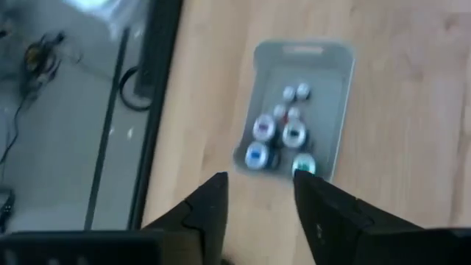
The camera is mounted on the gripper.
right shift needed to reach the light grey plastic tray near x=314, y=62? Reply YES or NO.

YES.

Does pointing the jaws straight at the light grey plastic tray require an upward or a downward shift in the gripper camera image?

up

What depth would a depth sensor at the camera report for the light grey plastic tray in cm? A rough figure will do. Number only.

37

